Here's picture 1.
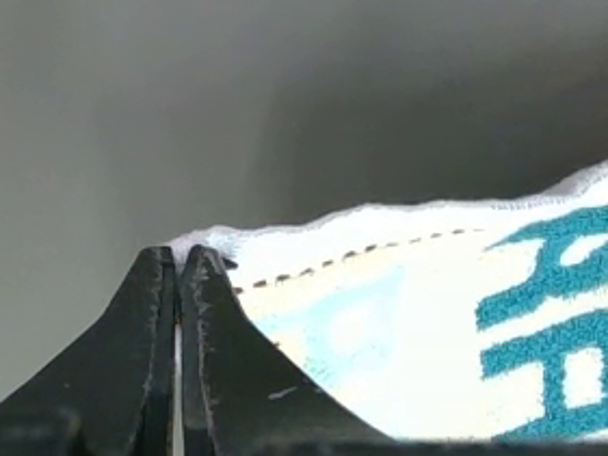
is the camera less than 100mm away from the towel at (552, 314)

no

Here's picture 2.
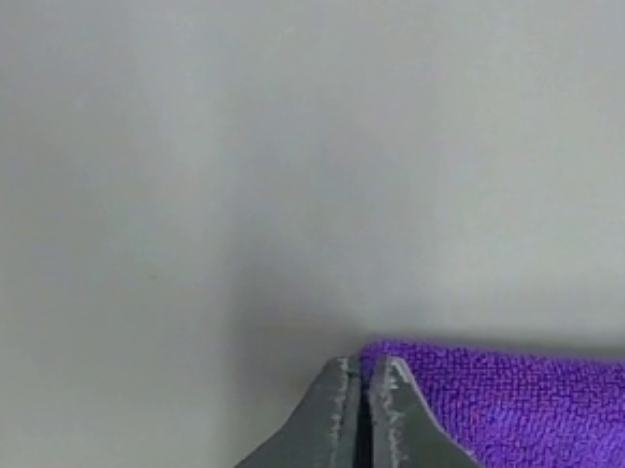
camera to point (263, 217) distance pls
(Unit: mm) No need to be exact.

146

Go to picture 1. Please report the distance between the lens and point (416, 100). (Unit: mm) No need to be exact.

205

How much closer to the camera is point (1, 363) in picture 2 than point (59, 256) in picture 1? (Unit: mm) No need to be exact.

59

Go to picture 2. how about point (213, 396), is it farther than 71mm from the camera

yes

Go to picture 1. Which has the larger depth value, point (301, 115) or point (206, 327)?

point (301, 115)

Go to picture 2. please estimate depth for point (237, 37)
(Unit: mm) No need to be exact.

143

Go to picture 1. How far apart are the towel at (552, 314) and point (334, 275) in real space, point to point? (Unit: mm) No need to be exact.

58

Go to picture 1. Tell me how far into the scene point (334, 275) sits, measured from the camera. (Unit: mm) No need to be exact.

192

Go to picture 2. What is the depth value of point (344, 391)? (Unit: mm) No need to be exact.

127

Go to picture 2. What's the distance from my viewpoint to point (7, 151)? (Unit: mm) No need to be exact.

137

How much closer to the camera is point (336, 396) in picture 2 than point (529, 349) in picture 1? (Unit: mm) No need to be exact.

95

